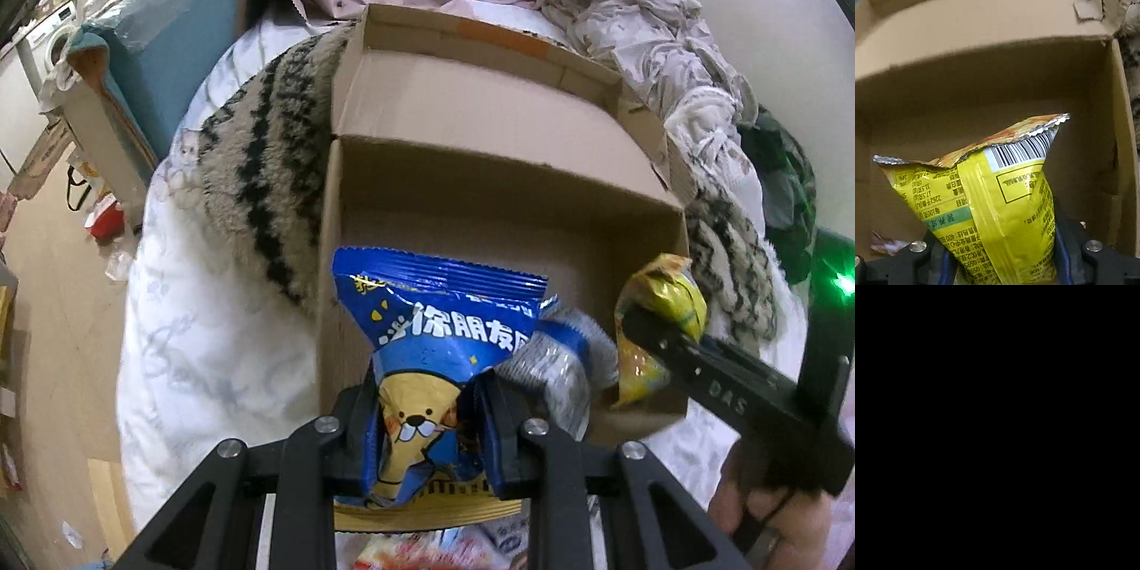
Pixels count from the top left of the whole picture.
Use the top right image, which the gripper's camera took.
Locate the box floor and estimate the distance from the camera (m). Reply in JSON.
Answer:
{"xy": [925, 138], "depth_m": 0.257}

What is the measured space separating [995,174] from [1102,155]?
0.14 meters

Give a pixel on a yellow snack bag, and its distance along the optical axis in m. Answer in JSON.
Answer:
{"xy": [985, 203], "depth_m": 0.079}

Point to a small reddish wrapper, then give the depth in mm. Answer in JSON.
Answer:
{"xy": [885, 242], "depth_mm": 235}

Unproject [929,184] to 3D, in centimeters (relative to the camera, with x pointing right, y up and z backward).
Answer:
(-2.6, -1.6, -8.4)

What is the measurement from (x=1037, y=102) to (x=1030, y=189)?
0.16 m

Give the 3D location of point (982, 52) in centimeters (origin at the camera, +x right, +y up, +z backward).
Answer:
(-1.0, 5.9, -14.4)

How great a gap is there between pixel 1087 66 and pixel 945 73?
0.11 m

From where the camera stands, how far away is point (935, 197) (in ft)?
0.27

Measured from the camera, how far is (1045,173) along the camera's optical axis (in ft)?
0.71

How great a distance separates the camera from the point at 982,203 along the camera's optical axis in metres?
0.08

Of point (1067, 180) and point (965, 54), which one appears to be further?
point (1067, 180)

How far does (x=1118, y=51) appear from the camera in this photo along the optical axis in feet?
0.39

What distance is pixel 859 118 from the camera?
255 mm

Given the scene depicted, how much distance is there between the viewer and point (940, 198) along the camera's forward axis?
0.08 meters

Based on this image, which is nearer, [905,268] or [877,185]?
[905,268]

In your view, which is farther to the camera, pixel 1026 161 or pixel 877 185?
pixel 877 185

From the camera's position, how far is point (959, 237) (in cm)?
7.9

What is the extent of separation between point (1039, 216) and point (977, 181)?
0.086 ft

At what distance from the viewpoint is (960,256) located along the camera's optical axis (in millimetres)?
80
